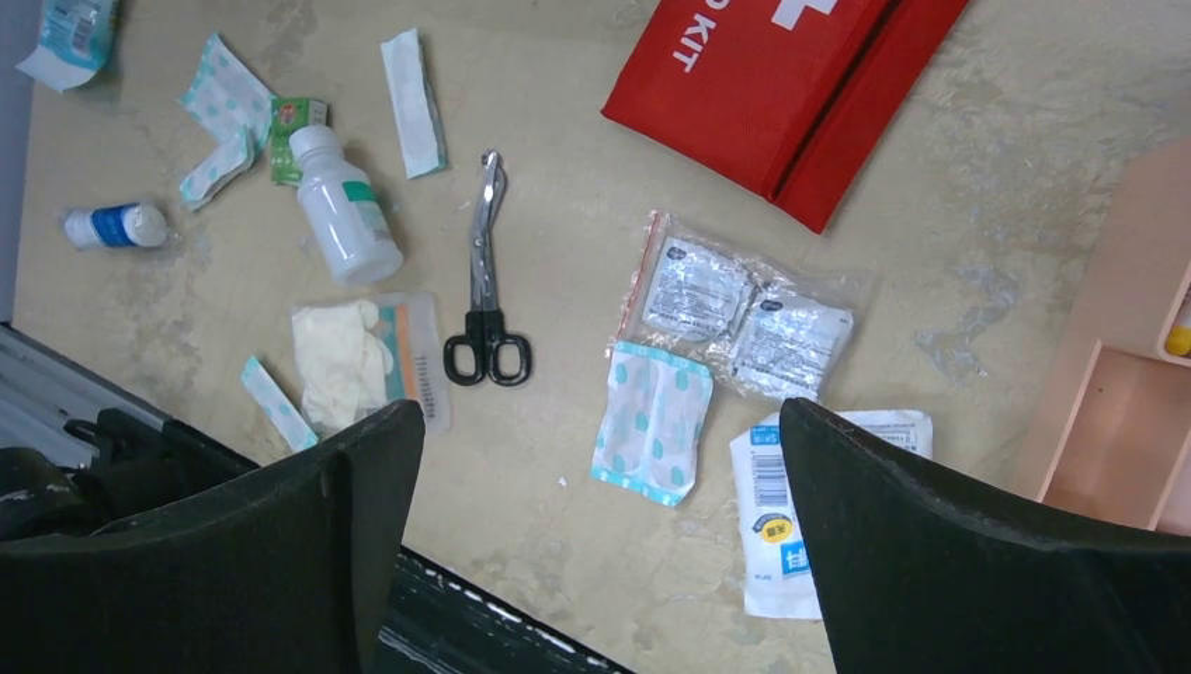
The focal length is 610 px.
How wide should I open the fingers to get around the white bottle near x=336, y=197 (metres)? 0.041 meters
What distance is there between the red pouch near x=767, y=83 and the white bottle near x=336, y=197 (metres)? 0.259 meters
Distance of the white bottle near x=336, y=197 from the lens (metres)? 0.373 meters
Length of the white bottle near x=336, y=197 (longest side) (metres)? 0.105 meters
